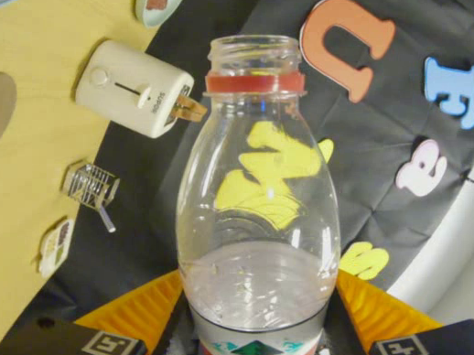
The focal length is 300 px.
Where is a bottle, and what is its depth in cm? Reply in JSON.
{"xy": [257, 231], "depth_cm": 8.6}
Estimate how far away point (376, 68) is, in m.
0.902
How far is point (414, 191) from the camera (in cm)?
111.5
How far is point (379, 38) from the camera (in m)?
0.869
